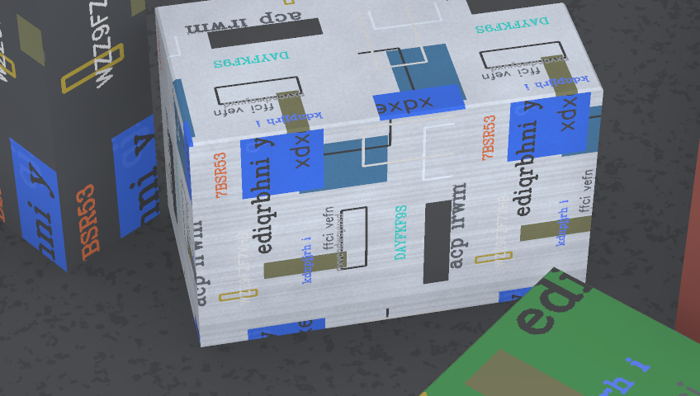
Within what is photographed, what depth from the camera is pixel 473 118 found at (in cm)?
67.6

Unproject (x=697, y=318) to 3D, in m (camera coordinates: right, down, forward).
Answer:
(0.094, 0.033, 0.655)

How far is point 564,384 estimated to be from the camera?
62.9 cm

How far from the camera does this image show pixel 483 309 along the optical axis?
2.385ft

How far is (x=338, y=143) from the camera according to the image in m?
0.67

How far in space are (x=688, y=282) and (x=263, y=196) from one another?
0.398ft

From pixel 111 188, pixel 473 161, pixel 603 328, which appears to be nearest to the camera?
pixel 603 328

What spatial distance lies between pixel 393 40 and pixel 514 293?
0.09m

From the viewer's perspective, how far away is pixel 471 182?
27.25 inches

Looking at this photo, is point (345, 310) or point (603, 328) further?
point (345, 310)

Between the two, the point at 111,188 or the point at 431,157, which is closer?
the point at 431,157

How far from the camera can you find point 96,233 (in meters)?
0.74

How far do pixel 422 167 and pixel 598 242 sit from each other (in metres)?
0.09

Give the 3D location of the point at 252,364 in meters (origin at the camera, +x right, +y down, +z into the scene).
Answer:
(-0.029, 0.049, 0.710)

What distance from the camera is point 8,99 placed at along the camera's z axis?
70.9cm

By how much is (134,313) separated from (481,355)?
0.438 ft

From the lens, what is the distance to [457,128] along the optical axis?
677 millimetres
